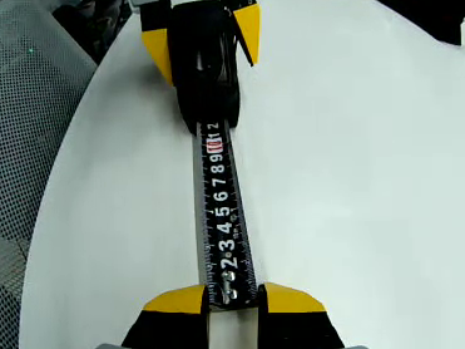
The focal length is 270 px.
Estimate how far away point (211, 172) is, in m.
0.162
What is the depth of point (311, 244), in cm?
14.1
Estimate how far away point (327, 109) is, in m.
0.214
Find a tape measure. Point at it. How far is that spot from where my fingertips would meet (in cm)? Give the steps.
Where the fingertips would meet: pixel (242, 276), depth ≈ 12.5 cm
Tape measure: pixel (227, 252), depth ≈ 12.8 cm
Forward = object depth - fingertip depth = 12.8 - 12.5 = 0.3 cm
Right of the fingertips ≈ -0.7 cm
Down from the fingertips ≈ -1.3 cm
Total distance = √(forward² + right² + down²) = √(0.3² + (-0.7)² + (-1.3)²) = 1.5 cm
